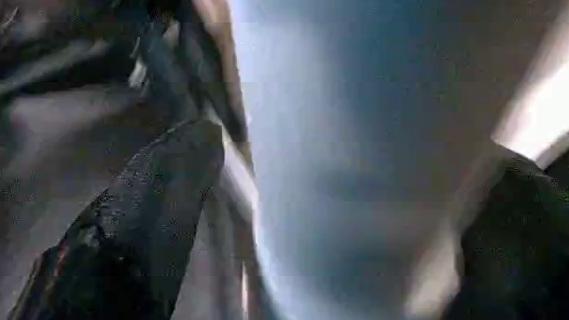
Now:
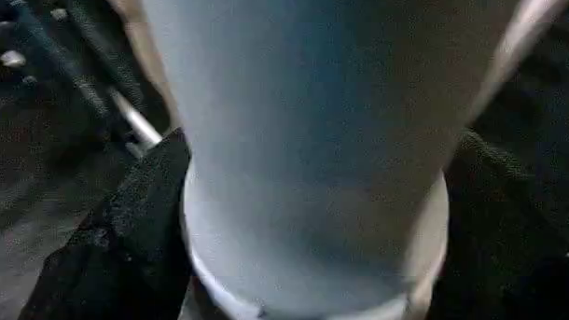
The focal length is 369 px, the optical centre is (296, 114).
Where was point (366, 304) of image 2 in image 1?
out of view
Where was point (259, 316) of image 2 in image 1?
out of view
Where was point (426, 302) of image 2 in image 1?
out of view
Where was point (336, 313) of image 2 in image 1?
out of view
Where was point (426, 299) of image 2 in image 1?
out of view
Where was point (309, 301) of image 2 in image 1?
out of view
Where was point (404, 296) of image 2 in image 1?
out of view
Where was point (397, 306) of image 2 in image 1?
out of view
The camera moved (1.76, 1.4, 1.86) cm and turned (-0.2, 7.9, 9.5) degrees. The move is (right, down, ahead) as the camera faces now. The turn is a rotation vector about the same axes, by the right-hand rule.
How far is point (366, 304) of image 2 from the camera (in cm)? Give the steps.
Same point in image 1: out of view, so can't triangulate
Estimated depth ≈ 6.9 cm
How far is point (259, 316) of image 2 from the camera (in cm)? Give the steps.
Same point in image 1: out of view, so can't triangulate
Estimated depth ≈ 7.1 cm
